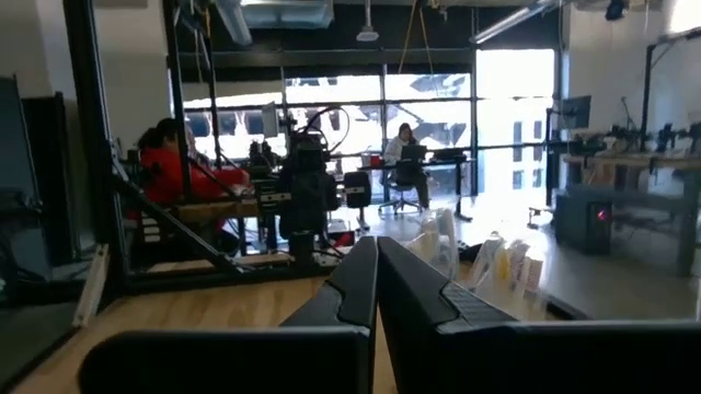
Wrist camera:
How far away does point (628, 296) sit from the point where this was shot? Point (628, 296) sits about 2.21 metres away.
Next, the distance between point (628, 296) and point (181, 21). That's roughly 3.13 metres.
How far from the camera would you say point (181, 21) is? 1.96 metres.
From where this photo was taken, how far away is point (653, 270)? Around 2.56 metres.
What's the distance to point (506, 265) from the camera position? It's 0.29 metres away.
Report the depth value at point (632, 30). About 3.90 metres.
